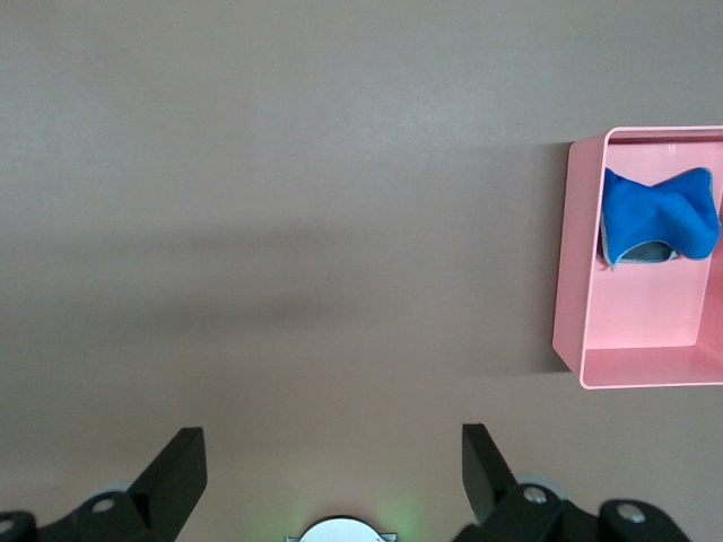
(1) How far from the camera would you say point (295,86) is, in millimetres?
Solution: Looks like 552mm.
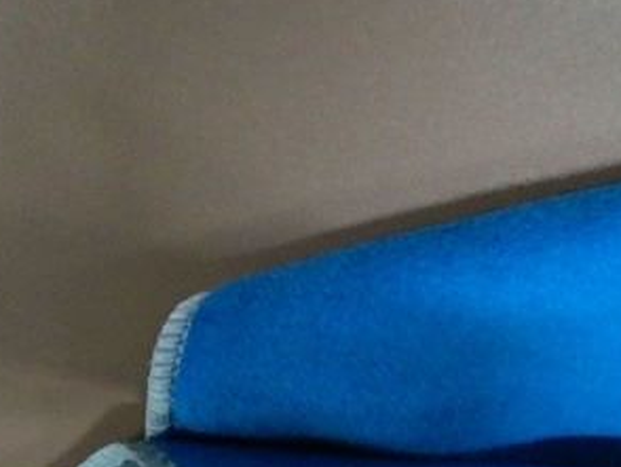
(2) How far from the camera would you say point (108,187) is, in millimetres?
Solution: Looks like 154mm.
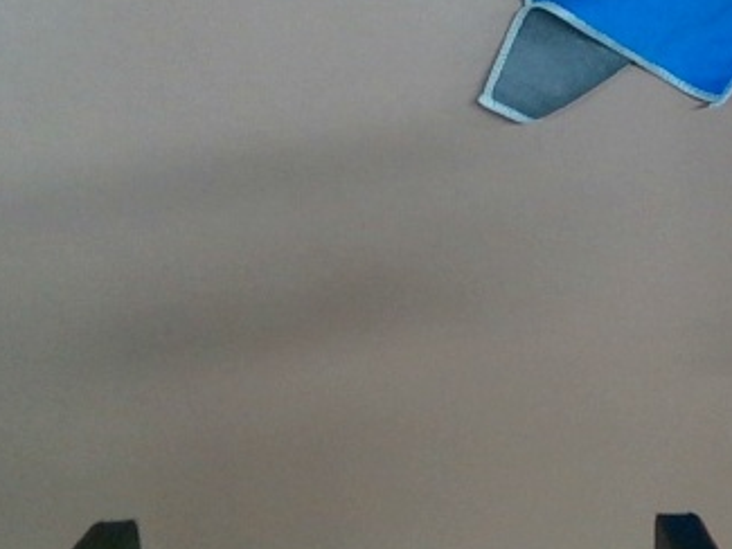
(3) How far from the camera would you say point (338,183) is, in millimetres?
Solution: Looks like 605mm.
